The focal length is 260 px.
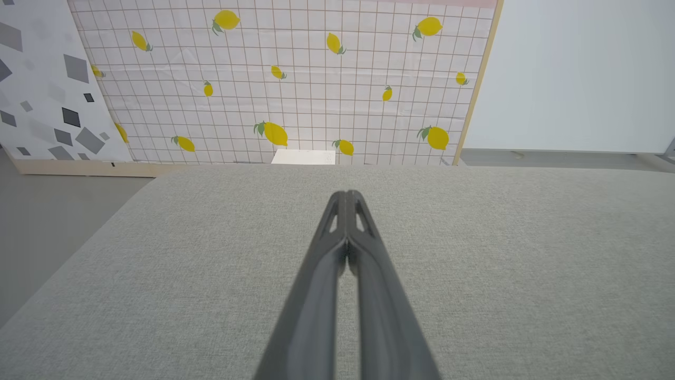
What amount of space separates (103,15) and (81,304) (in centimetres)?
89.6

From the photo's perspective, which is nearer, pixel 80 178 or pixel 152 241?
pixel 152 241

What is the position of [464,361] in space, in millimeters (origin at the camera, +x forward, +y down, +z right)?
(190, 138, 97)

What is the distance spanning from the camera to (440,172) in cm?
43.0

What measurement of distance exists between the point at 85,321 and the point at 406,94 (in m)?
0.888

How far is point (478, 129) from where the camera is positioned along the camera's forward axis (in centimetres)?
109.2

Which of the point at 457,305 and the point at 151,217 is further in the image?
the point at 151,217

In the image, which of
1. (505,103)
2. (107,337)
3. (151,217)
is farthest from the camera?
(505,103)

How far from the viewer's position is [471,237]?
295mm

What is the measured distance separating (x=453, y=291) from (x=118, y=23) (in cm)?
107.1

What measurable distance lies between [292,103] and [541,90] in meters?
0.976

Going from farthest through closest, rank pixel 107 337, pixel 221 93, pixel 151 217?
1. pixel 221 93
2. pixel 151 217
3. pixel 107 337

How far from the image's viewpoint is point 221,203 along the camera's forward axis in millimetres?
354

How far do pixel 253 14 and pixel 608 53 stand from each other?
1287 millimetres

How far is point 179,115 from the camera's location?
2.937ft

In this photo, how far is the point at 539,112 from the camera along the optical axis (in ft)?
3.438

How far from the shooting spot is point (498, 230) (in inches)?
12.02

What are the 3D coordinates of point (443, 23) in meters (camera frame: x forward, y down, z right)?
(0.745, -0.461, 0.313)

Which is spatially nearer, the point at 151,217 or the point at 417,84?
the point at 151,217

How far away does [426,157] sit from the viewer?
0.979 m

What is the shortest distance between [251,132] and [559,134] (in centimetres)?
130.1

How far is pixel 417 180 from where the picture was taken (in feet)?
1.325

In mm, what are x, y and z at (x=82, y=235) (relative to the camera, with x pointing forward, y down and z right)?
(786, 177, -818)
